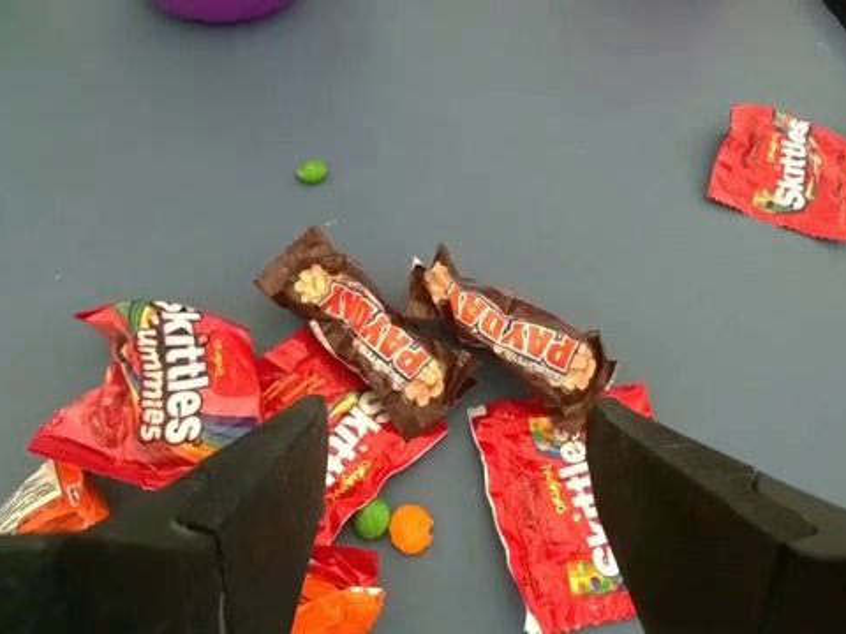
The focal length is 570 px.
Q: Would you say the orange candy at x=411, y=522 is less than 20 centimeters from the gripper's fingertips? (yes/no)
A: Yes
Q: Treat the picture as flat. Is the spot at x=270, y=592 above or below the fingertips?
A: Below
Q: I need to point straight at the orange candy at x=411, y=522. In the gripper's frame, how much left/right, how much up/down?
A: Left by 1.0 centimeters, down by 8.2 centimeters
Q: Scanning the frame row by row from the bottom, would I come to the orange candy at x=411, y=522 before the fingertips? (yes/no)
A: Yes
